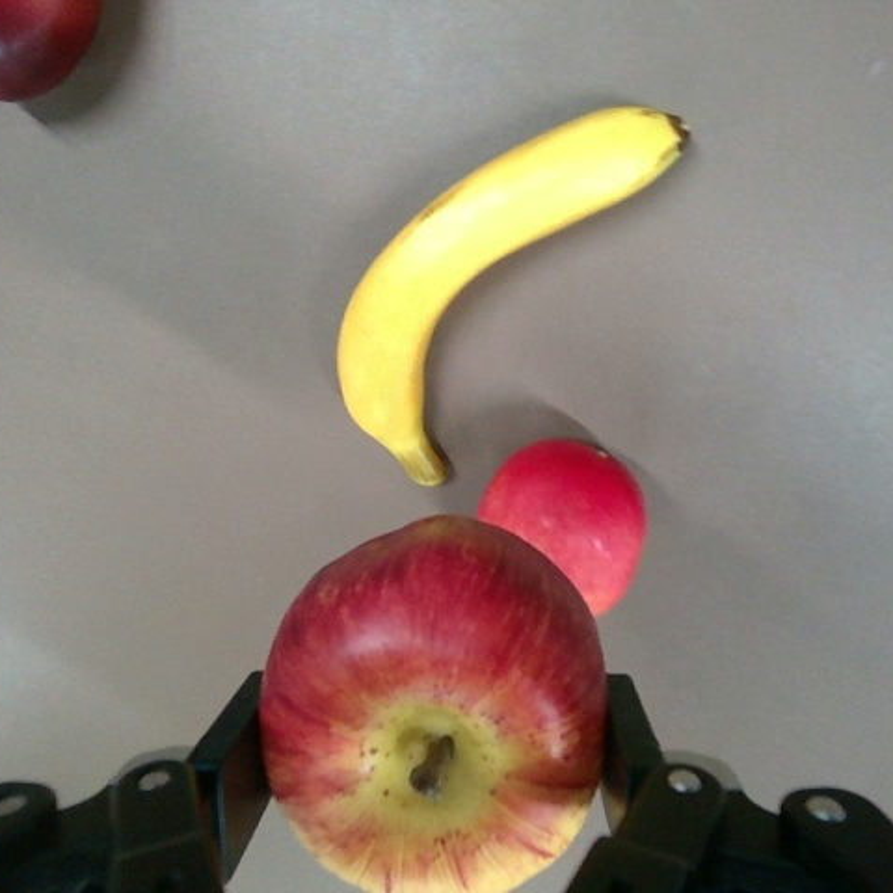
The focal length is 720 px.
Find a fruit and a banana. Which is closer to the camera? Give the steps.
Fruit: at (434, 693), depth ~ 12.5 cm
Banana: at (592, 162), depth ~ 27.2 cm
Compare the depths: 12.5 < 27.2
Answer: fruit
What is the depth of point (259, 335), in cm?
34.8
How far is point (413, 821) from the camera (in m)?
0.129
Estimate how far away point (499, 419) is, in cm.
34.9
